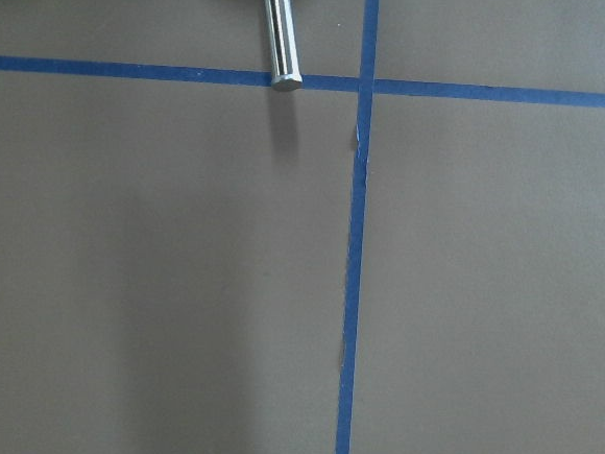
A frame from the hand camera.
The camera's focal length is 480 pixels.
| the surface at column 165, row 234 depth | 34.4 centimetres |
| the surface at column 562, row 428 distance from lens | 34.8 centimetres |
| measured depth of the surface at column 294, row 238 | 34.4 centimetres |
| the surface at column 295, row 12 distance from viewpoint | 33.9 centimetres |
